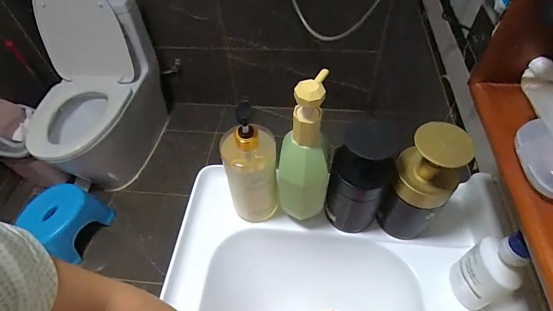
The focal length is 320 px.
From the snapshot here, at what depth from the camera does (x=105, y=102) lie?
5.112 feet

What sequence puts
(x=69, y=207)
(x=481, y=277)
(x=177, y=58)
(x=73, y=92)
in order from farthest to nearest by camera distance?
(x=177, y=58) > (x=73, y=92) > (x=69, y=207) > (x=481, y=277)

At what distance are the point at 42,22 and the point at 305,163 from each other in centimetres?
162.9

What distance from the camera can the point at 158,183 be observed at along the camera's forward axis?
1649mm

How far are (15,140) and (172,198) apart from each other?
706mm

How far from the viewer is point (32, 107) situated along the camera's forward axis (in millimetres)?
1491

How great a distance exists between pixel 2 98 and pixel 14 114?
0.081m

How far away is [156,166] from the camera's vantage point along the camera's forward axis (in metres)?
1.694

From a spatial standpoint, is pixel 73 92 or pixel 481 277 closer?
pixel 481 277

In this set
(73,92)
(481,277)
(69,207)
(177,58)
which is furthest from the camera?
(177,58)

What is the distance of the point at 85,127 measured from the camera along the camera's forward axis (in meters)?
1.555

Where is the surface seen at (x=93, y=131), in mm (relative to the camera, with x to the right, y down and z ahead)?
(-880, -114, 1560)

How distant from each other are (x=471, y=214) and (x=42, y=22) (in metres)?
1.794

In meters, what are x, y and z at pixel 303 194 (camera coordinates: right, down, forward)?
(0.037, 0.054, 0.446)

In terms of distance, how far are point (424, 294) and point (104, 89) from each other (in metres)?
1.569

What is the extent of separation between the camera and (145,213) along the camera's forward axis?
1.644 m

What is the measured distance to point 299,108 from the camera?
1.227 feet

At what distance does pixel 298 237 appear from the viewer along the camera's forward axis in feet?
1.822

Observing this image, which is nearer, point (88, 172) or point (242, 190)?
point (242, 190)

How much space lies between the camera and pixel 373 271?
544 mm

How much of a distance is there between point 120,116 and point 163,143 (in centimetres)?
27.1

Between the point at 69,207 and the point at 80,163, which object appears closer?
the point at 69,207

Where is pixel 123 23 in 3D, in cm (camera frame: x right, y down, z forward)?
(-67.3, -57.9, 142.9)
